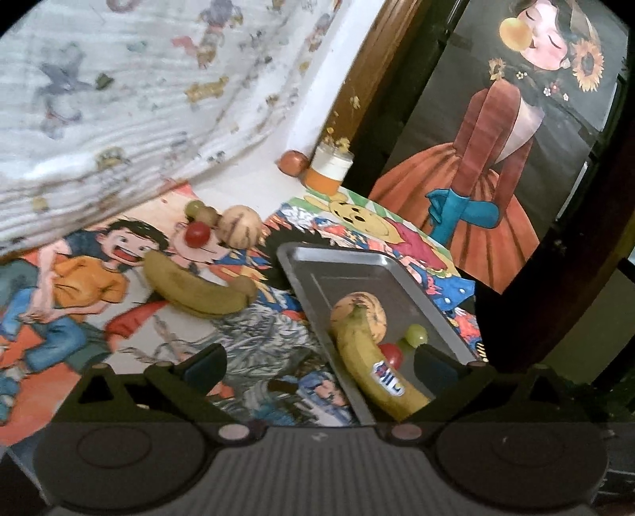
point (346, 146) further from lens than point (83, 335)
Options: Yes | No
-> Yes
With point (97, 330) as zero, what's the depth of point (284, 152)?
Options: 515 mm | 1067 mm
-> 515 mm
How much further from the lens than point (117, 155) is point (380, 106)?
Options: 572 mm | 318 mm
-> 572 mm
What depth would a depth sensor at the camera report for point (389, 281)?
Options: 288 mm | 198 mm | 419 mm
-> 419 mm
What is the distance between point (346, 146) and point (284, 152), measured point to point?
Options: 219 mm | 120 mm | 66 mm | 36 mm
-> 219 mm
What's the length of the vector from point (389, 281) to point (97, 330)?
Options: 366 mm | 228 mm
-> 366 mm
